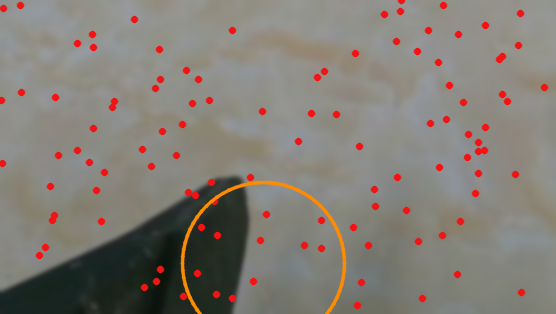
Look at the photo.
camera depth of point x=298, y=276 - 10 inches
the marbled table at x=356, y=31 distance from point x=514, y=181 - 4 inches
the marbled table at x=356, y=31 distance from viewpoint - 12 inches
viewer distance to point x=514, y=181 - 10 inches
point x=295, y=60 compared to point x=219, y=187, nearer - Point x=219, y=187
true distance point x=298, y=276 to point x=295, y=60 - 4 inches
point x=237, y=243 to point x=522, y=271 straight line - 5 inches
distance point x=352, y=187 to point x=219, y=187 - 5 inches
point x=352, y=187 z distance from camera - 10 inches
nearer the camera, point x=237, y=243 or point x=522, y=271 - Point x=237, y=243
